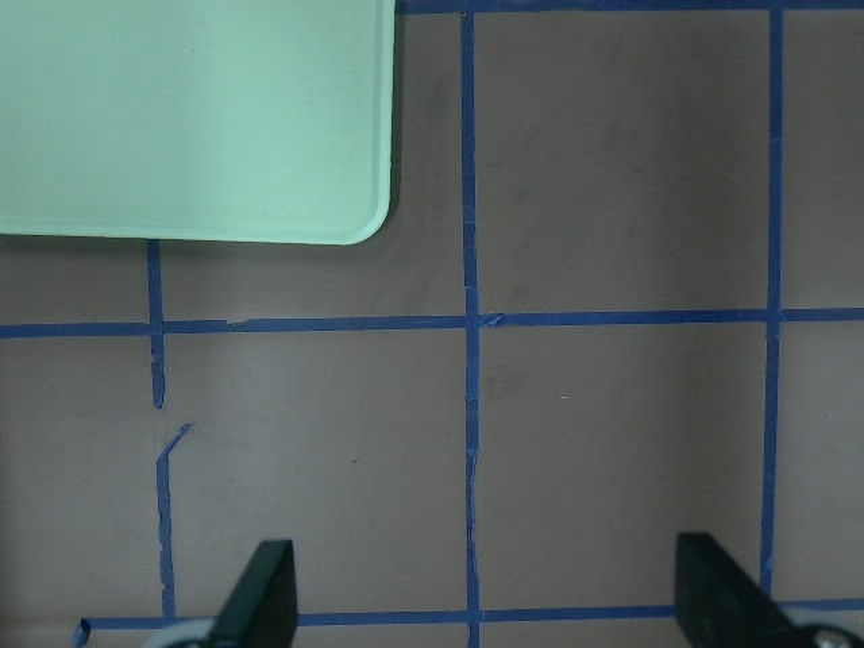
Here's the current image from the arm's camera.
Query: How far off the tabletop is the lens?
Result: It's 19.2 in up.
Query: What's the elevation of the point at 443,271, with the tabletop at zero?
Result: It's 0.0 in up.
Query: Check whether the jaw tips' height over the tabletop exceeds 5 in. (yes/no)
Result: Yes.
